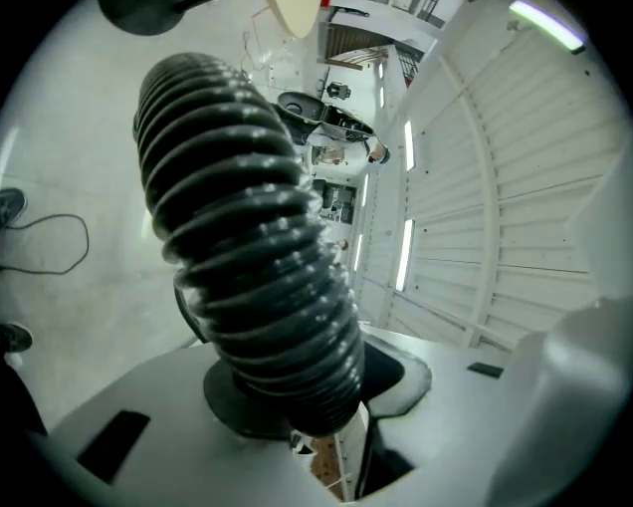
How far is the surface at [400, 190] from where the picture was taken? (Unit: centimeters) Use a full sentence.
The camera is separated from the surface at [400, 190] by 309.7 cm.
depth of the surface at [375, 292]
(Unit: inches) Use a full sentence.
The camera is separated from the surface at [375, 292] by 158.1 in.
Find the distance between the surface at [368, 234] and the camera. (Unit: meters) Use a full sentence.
Along the camera's viewing axis, the surface at [368, 234] is 5.190 m out.
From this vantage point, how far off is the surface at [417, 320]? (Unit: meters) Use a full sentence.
The range from the camera to the surface at [417, 320] is 2.170 m.
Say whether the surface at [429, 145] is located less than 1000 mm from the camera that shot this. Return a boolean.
false
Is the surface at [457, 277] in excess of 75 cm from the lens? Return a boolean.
true
